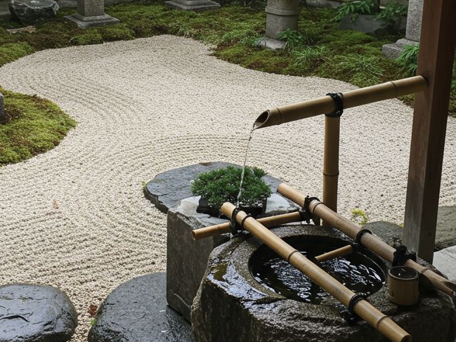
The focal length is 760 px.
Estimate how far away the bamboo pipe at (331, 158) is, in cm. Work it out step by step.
Edges: (332, 117), (330, 208)
Actual size ≈ 37.1 cm
Apparent size = √((332 − 330)² + (208 − 117)²) = 91 px
Depth = focal length × actual size ÷ apparent size = 760 × 37.1 ÷ 91 = 309.8 cm
